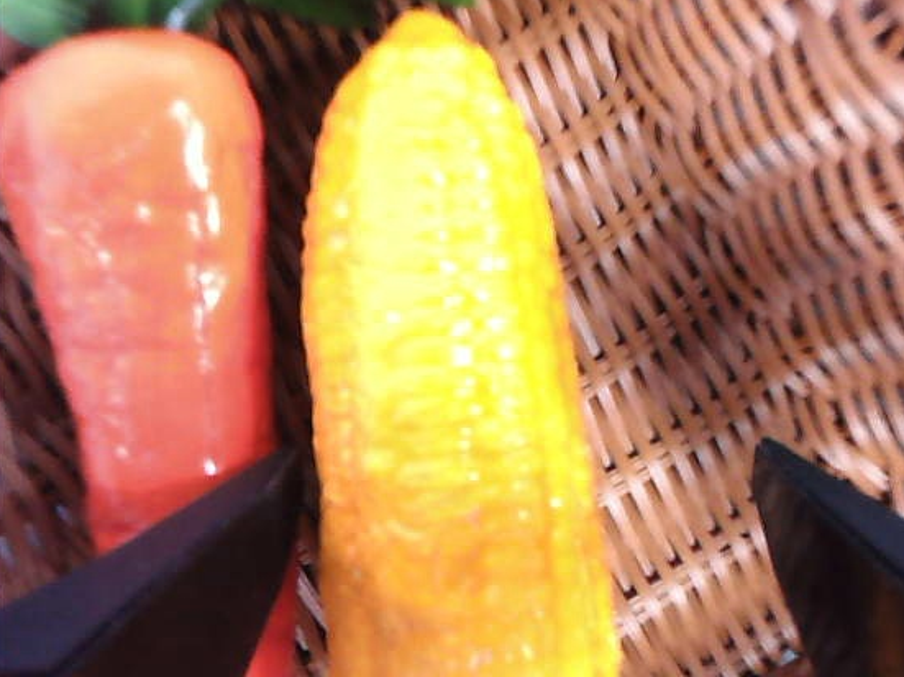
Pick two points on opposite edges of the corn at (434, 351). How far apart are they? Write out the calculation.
Real size ≈ 4.4 cm
Endpoints: (308, 365), (571, 337)
Apparent size = √((571 − 308)² + (365 − 337)²) = 264 px
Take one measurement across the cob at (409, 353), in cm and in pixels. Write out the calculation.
Real size ≈ 4.4 cm
Endpoints: (309, 364), (572, 337)
Apparent size = √((572 − 309)² + (364 − 337)²) = 264 px
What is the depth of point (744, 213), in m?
0.150
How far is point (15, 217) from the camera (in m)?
0.115
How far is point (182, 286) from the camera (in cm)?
11.8
